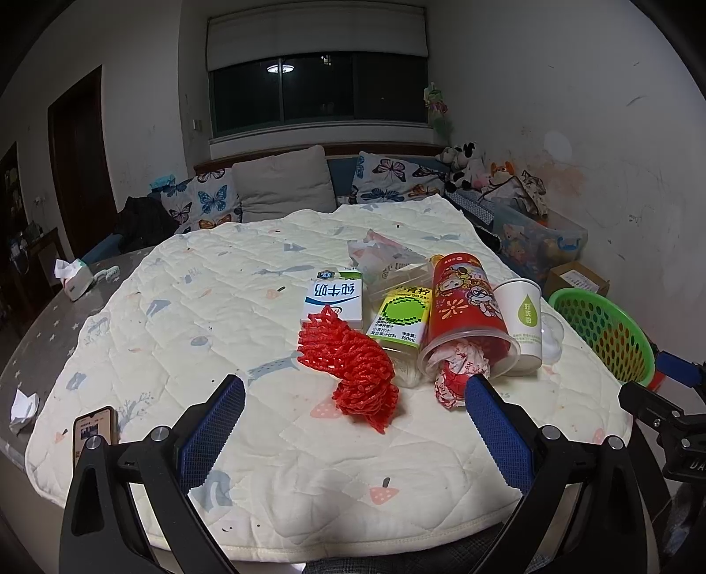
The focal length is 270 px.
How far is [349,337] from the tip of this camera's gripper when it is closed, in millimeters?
72

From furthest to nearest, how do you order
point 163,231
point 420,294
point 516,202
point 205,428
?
point 163,231, point 516,202, point 420,294, point 205,428

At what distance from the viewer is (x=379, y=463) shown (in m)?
0.19

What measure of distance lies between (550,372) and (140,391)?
470mm

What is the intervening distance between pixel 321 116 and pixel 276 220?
205.8cm

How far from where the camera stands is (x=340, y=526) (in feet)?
0.47

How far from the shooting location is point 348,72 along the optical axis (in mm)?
1845

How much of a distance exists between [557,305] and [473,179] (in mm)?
1334

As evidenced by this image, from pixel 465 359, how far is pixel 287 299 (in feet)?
0.83

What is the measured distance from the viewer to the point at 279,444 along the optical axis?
0.656 ft

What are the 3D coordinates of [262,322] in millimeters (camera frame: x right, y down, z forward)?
(-114, 28, 333)

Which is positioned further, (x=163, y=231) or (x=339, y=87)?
(x=339, y=87)

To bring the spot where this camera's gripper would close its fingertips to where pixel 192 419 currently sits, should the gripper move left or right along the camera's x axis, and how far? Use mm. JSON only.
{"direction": "left", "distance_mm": 52}

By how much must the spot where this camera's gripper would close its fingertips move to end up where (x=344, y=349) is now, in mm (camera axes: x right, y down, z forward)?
(-5, 1, 66)

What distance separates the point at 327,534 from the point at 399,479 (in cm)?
6.9

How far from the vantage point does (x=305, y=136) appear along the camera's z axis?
6.676ft

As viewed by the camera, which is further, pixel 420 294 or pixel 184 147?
pixel 184 147

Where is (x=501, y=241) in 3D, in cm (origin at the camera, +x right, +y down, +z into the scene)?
(70.1, -27.9, 112.0)

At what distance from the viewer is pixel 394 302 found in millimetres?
285

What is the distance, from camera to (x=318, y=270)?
1.430ft

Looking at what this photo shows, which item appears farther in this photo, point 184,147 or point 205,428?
point 184,147

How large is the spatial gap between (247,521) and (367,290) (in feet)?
0.85

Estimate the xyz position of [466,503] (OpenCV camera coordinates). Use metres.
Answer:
(0.085, 0.151, 0.148)

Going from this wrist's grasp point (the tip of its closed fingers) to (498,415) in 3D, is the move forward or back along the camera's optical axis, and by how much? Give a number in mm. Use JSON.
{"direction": "back", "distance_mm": 54}

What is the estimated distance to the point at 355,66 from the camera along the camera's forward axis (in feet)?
5.91

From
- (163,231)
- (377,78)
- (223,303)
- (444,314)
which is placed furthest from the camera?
(377,78)

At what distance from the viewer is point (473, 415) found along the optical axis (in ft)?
0.32
